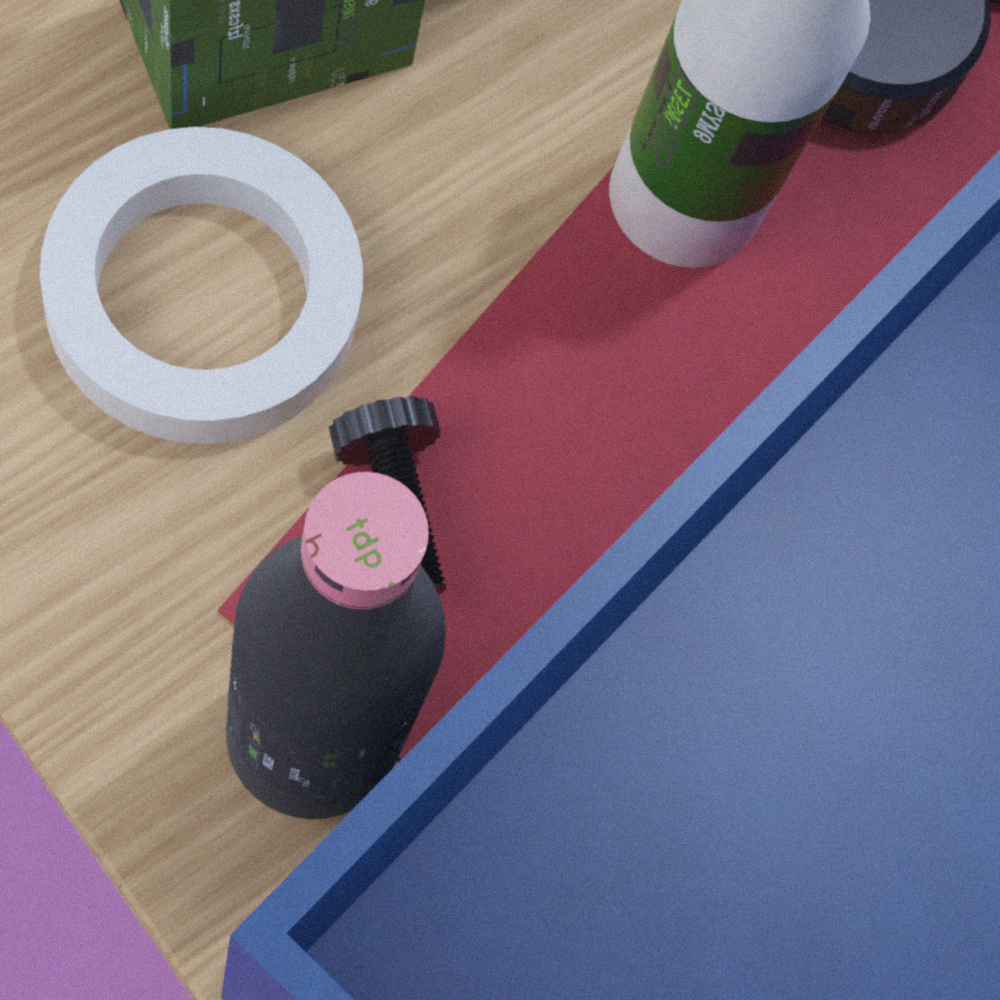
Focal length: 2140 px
1. Say the depth of the bottle @ [334, 650].
56.4 cm
2. Guess how far the point at [759, 704] is from the lens.
75.7 cm
3. Looking at this photo, what's the depth of the point at [930, 466]?
79.5 cm
4. Find the distance between the point at [513, 830] and the camera.
73.0 cm
5. Compute the depth of the point at [814, 144] in camera coordinates.
83.5 cm
6. what depth is the point at [910, 650] at
77.1 cm
7. Report the depth value at the point at [702, 373].
79.7 cm
8. how far away is the point at [975, 323] from the camera in this shot
81.6 cm
